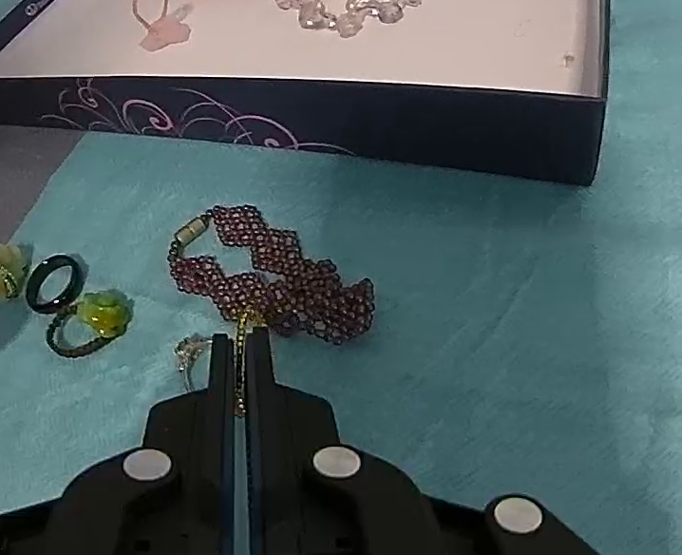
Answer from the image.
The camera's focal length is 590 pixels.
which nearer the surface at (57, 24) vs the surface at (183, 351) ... the surface at (183, 351)
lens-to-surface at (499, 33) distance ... 8.0in
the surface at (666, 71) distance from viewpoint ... 6.8in
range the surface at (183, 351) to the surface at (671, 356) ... 5.0in
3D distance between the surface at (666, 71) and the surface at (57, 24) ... 12.4in
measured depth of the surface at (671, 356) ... 4.9in
